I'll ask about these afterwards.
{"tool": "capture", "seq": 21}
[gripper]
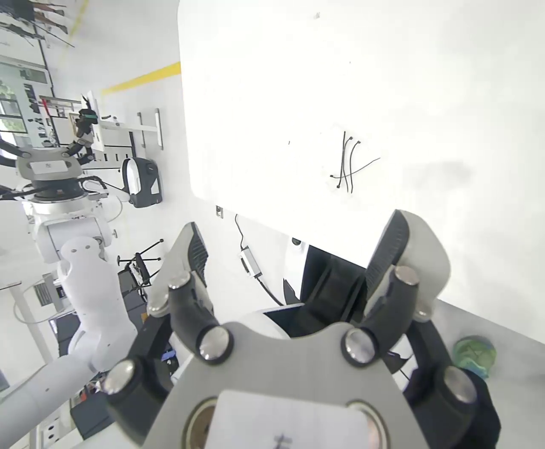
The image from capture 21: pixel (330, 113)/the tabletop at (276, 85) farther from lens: the tabletop at (276, 85)
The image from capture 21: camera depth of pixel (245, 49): 43 centimeters
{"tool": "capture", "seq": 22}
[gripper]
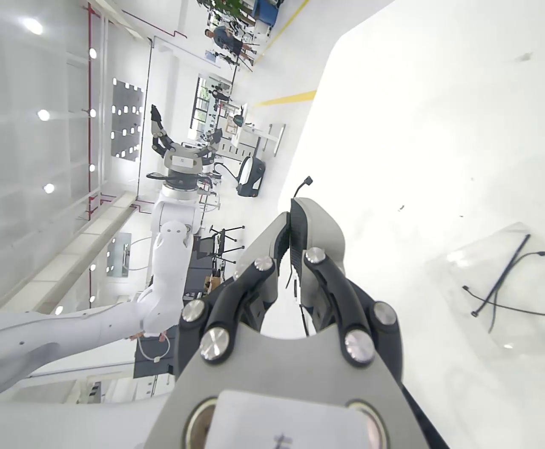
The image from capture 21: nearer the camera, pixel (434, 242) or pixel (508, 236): pixel (434, 242)
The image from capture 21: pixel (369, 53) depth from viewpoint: 28 centimeters
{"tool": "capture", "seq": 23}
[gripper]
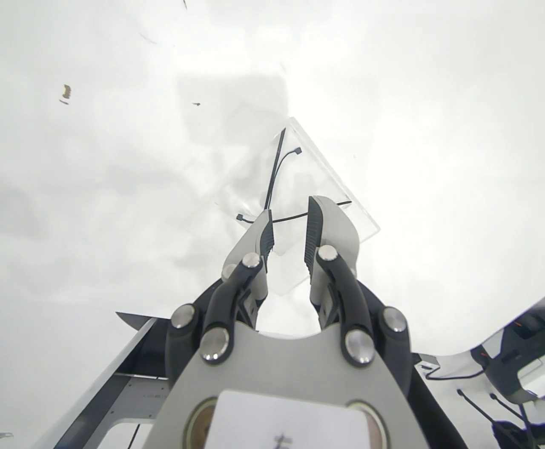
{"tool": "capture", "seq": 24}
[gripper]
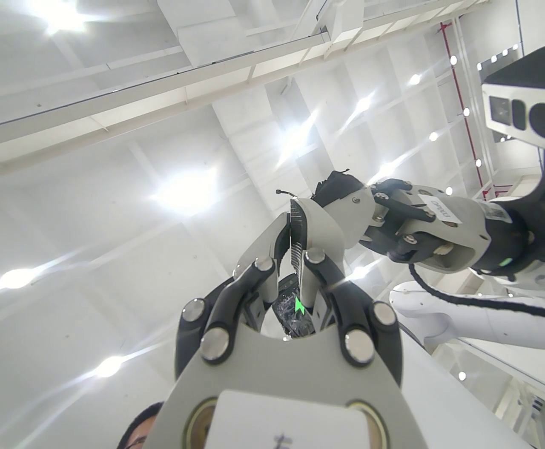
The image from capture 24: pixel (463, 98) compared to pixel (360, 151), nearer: pixel (360, 151)
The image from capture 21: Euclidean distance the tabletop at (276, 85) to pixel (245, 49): 13 centimeters
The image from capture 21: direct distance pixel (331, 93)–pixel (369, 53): 7 centimeters
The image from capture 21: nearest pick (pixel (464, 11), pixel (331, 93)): pixel (464, 11)
